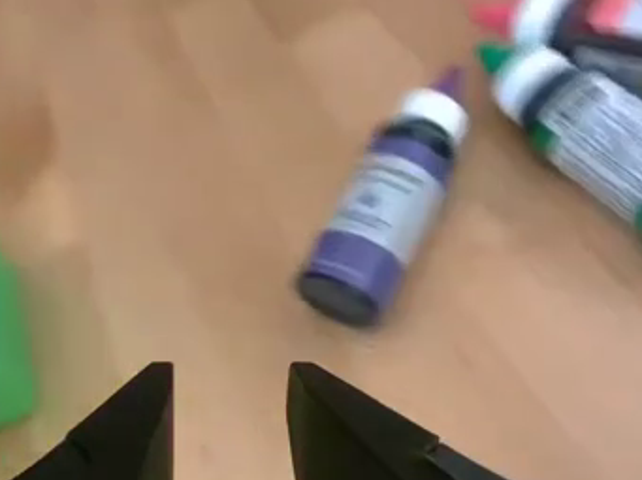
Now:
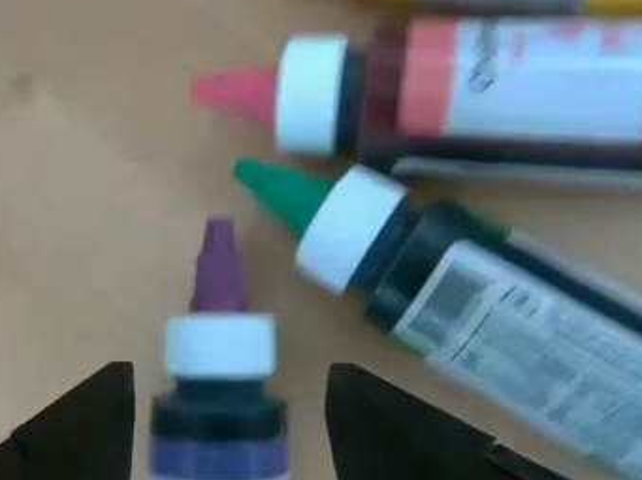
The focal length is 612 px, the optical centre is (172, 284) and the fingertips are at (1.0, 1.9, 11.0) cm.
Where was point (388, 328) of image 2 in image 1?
[536, 128]
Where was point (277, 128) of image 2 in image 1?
[510, 30]
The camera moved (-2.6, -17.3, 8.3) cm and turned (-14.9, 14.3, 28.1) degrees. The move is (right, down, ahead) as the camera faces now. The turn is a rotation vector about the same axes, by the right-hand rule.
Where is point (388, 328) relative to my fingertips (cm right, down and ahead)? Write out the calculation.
In image 1: (536, 128)
Lens distortion: small
Without the rotation = (536, 128) rotated by (14.9, -14.3, -28.1) degrees = (237, -158)
Shift in y = -158 - 328 = -486 px
Pixels from centre = -158 - 284 = -442 px
Depth = (focal length * move down - pixels from centre * move ahead) / shift = (612 * (-17.3) - (-442) * 8.3) / (-486) = (-10587.6 - (-3668.6)) / (-486) = -6919 / (-486) = 14.2 cm
Right of the camera = (x - centre x) * depth / focal length = (388 - 172) * 14.2 / 612 = 5.0 cm
Down from the camera = (y - centre y) * depth / focal length = (328 - 284) * 14.2 / 612 = 1.0 cm
From the fingertips = (right, down, depth) - fingertips = (5.0, 1.0, 14.2) - (1.0, 1.9, 11.0) = (4.0, -0.9, 3.2) cm
Would closing now pinch that exact spot? no
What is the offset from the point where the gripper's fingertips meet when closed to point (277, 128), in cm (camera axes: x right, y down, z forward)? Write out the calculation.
In image 1: (510, 30)
Lens distortion: small
Without the rotation = (510, 30) rotated by (14.9, -14.3, -28.1) degrees = (170, -263)
Shift in y = -263 - 128 = -391 px
Pixels from centre = -263 - 284 = -547 px
Depth = (focal length * move down - pixels from centre * move ahead) / shift = (612 * (-17.3) - (-547) * 8.3) / (-391) = (-10587.6 - (-4540.1)) / (-391) = -6047.5 / (-391) = 15.5 cm
Right of the camera = (x - centre x) * depth / focal length = (277 - 172) * 15.5 / 612 = 2.7 cm
Down from the camera = (y - centre y) * depth / focal length = (128 - 284) * 15.5 / 612 = -4.0 cm
From the fingertips = (right, down, depth) - fingertips = (2.7, -4.0, 15.5) - (1.0, 1.9, 11.0) = (1.7, -5.9, 4.5) cm
Would closing now pinch that exact spot? no
